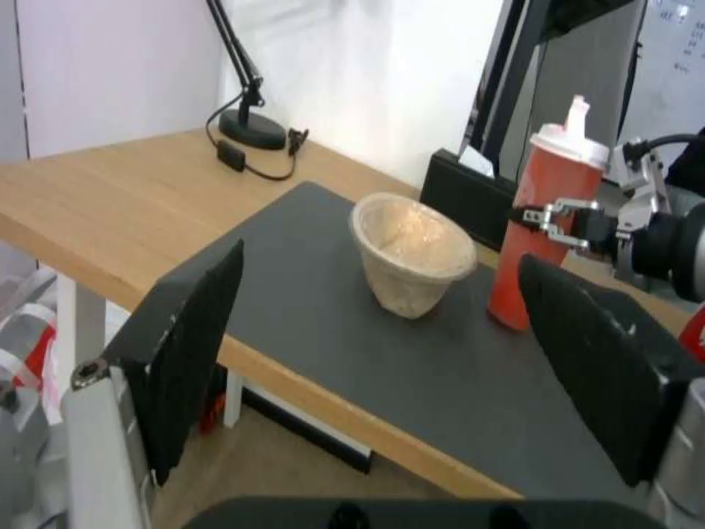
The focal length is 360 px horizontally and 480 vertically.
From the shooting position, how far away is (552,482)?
0.988 feet

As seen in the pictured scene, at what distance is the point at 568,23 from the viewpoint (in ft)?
2.986

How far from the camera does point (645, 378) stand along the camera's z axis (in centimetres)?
7.8

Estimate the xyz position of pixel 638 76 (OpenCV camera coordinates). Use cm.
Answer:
(178.2, -88.3, 219.0)

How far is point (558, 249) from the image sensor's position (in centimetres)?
42.0

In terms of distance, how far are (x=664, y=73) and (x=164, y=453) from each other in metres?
2.975

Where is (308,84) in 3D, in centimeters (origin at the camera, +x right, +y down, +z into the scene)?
(-11.0, -35.1, 92.2)

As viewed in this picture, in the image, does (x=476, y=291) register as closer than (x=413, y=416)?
No

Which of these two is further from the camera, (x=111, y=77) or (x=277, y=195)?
(x=111, y=77)

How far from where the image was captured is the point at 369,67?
86.9 cm

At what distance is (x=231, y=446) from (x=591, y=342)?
4.019ft

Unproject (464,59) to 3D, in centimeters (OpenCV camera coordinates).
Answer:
(25.6, -35.2, 80.6)

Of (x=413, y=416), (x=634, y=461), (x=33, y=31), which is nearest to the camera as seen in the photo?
(x=634, y=461)

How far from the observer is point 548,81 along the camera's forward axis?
6.051 ft

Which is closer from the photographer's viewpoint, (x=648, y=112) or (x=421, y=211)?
(x=421, y=211)

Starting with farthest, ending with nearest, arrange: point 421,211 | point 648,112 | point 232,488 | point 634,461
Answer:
point 648,112
point 232,488
point 421,211
point 634,461

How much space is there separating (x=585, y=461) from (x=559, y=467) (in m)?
0.037

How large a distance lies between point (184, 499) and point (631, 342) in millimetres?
1163

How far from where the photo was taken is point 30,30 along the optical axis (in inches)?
29.84

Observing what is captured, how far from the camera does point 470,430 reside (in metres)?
0.322

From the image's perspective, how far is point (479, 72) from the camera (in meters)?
0.805

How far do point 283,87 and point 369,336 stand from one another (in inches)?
28.43

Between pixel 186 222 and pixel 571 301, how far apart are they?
444 mm
